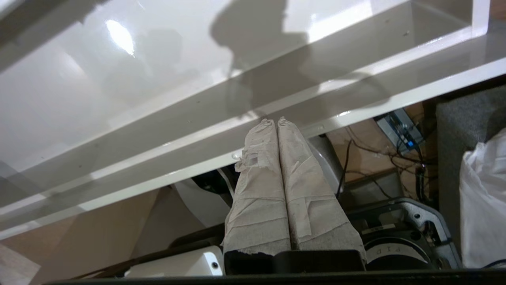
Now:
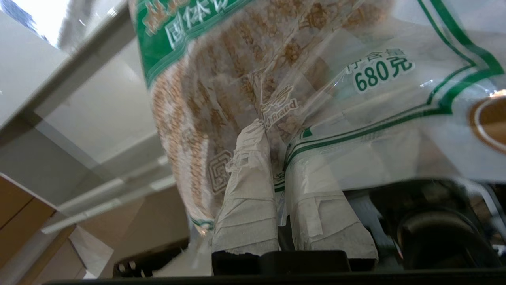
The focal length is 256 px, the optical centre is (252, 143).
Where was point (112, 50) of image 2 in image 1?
[36, 40]
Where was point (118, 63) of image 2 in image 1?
[44, 56]
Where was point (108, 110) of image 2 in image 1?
[31, 111]
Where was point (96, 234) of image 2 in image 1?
[18, 248]
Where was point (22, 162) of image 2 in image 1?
out of view
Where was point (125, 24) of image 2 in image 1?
[54, 11]
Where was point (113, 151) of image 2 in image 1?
[38, 157]
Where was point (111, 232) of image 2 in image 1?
[38, 246]
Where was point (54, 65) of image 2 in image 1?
out of view
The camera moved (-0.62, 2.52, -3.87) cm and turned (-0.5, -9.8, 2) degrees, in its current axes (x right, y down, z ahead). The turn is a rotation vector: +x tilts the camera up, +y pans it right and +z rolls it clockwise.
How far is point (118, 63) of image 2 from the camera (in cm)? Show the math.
In image 1: (44, 56)
Lens distortion: small
Without the rotation = (44, 56) rotated by (0.5, 9.8, -2) degrees = (105, 69)
Shift in x = 105 - 118 = -13 px
Pixels from centre = 105 - 252 = -147 px
Depth = (focal length · move right - pixels from centre · move ahead) / shift = (256 · (-0.62) - (-147) · (-3.87)) / (-13) = (-158.72 - 568.89) / (-13) = -727.61 / (-13) = 56.0 cm
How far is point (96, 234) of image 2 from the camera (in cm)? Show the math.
In image 1: (18, 248)
Lens distortion: small
Without the rotation = (18, 248) rotated by (0.5, 9.8, -2) degrees = (92, 239)
Shift in y = 239 - 234 = 5 px, too small to triangulate
Estimated depth ≈ 187.7 cm
